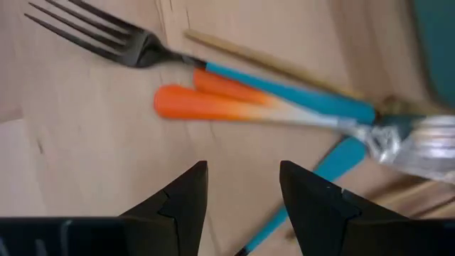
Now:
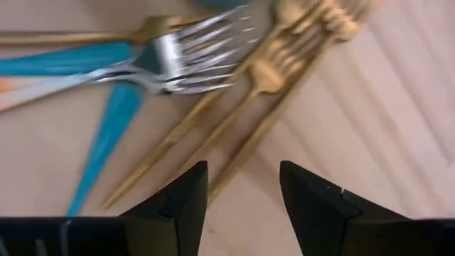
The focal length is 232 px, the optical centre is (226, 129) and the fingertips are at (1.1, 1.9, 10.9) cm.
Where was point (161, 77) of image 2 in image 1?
[380, 148]
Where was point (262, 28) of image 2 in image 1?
out of view
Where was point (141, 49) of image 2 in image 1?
[377, 119]
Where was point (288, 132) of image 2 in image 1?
out of view
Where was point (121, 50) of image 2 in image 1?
[363, 113]
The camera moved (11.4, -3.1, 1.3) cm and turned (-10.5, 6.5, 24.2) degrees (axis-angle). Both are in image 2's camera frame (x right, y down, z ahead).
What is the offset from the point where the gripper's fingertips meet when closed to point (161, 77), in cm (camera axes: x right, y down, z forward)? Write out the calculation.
Match in image 1: (380, 148)
Lens distortion: small
Without the rotation = (380, 148) rotated by (10.5, -6.5, -24.2) degrees = (334, 50)
Shift in x = 334 - 161 = 173 px
Pixels from centre = 334 - 226 = 108 px
Depth = (focal length * move right - pixels from centre * move ahead) / shift = (232 * 11.4 - 108 * 1.3) / 173 = (2644.8 - 140.4) / 173 = 2504.4 / 173 = 14.5 cm
Right of the camera = (x - centre x) * depth / focal length = (161 - 226) * 14.5 / 232 = -4.1 cm
Down from the camera = (y - centre y) * depth / focal length = (77 - 129) * 14.5 / 232 = -3.2 cm
From the fingertips = (right, down, depth) - fingertips = (-4.1, -3.2, 14.5) - (1.1, 1.9, 10.9) = (-5.2, -5.1, 3.6) cm
Would closing now pinch that exact spot? no
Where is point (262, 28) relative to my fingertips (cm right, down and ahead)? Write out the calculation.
Match in image 1: out of view, so can't triangulate
Depth ≈ 14.7 cm
Right of the camera = (x - centre x) * depth / focal length = (262 - 226) * 14.7 / 232 = 2.3 cm
Down from the camera = (y - centre y) * depth / focal length = (28 - 129) * 14.7 / 232 = -6.4 cm
From the fingertips = (right, down, depth) - fingertips = (2.3, -6.4, 14.7) - (1.1, 1.9, 10.9) = (1.2, -8.3, 3.8) cm
Would closing now pinch that exact spot? no
